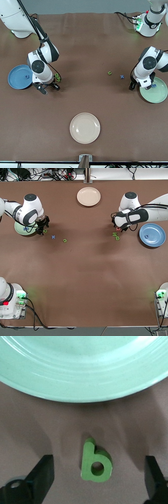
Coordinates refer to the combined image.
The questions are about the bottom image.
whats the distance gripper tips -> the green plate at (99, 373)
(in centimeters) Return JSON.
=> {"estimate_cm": 8.3}
